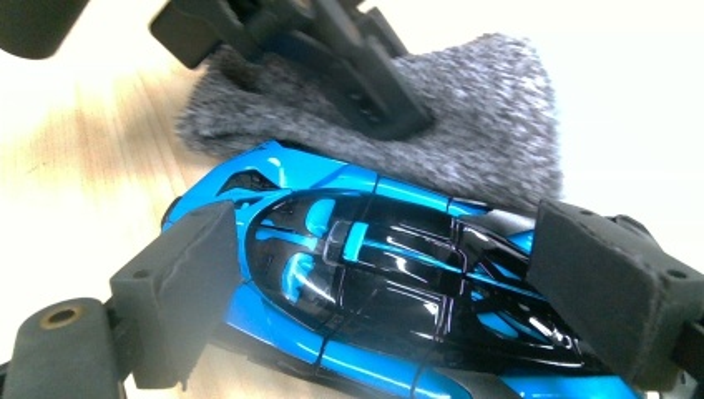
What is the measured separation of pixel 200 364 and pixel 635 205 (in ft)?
0.58

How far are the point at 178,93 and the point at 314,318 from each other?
0.13 meters

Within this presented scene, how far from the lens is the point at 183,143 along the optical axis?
0.15m

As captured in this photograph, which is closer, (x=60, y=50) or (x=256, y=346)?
(x=256, y=346)

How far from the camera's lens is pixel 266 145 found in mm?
122

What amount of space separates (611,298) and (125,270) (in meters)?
0.09

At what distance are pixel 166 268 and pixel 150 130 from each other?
0.378 ft

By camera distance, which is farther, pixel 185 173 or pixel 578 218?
pixel 185 173

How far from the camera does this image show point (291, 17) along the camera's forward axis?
82 mm

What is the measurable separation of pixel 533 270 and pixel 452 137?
2.02 inches

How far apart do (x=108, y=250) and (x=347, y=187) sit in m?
0.09

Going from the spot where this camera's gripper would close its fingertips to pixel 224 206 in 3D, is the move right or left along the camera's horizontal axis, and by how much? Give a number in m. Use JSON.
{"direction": "left", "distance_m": 0.037}

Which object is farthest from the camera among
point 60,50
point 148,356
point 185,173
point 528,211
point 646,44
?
point 646,44

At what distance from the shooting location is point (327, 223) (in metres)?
0.11

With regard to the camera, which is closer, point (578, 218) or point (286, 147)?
point (578, 218)

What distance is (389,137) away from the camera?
0.415 feet

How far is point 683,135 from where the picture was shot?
0.573ft

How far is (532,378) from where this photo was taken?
0.288 ft

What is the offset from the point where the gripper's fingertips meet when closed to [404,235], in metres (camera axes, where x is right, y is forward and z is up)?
(0.005, -0.015, -0.003)

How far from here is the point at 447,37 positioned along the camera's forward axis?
203 millimetres

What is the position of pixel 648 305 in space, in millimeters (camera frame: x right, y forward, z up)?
(48, 58, -17)

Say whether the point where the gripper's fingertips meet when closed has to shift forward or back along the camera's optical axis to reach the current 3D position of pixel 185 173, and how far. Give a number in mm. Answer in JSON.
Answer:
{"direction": "forward", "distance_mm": 31}

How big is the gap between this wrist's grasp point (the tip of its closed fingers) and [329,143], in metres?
0.03

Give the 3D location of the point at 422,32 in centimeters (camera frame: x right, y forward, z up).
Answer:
(4.0, 20.4, 9.4)

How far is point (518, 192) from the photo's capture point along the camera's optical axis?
0.11m

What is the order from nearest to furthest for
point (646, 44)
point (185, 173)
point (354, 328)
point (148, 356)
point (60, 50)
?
point (148, 356) → point (354, 328) → point (185, 173) → point (60, 50) → point (646, 44)

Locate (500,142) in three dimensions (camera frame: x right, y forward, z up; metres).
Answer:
(0.048, 0.116, 0.018)
